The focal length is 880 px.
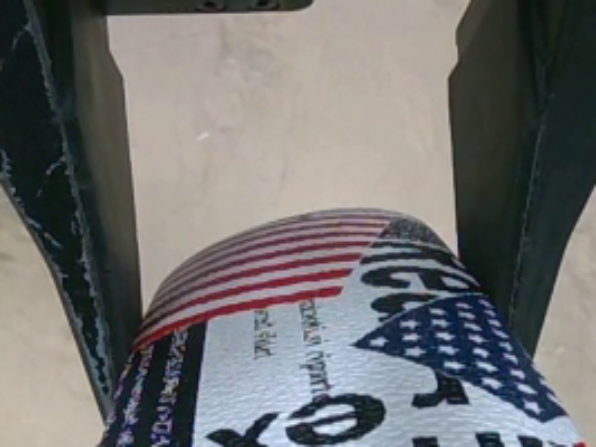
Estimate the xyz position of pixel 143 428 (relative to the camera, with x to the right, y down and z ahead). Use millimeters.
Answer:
(-19, 26, 109)

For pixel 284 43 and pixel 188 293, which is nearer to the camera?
pixel 188 293

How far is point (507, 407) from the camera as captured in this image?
9.7cm

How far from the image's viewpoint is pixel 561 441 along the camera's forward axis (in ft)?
0.305

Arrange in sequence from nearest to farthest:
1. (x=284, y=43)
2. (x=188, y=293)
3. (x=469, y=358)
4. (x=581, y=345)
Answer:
(x=469, y=358)
(x=188, y=293)
(x=581, y=345)
(x=284, y=43)

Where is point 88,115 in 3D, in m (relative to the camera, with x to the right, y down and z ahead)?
(-0.030, -0.015, 0.132)

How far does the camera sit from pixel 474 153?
0.154m

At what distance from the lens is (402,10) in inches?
23.04

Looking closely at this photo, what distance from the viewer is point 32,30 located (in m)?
0.113

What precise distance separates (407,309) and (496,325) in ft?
0.044

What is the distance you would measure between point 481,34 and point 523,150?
2.9 centimetres

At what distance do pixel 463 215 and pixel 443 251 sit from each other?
14mm

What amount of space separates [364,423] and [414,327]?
0.077ft

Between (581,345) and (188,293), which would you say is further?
(581,345)

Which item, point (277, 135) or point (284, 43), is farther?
point (284, 43)

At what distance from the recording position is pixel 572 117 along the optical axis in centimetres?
12.4

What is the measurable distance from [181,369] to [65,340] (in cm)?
34.7

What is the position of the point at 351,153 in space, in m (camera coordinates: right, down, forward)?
(0.031, -0.039, 0.513)

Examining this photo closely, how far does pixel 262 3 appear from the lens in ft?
0.568

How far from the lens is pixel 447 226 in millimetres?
475

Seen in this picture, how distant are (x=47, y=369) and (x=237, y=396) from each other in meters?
0.355

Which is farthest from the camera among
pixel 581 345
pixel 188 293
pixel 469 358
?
pixel 581 345

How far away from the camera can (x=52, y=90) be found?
11.9 cm
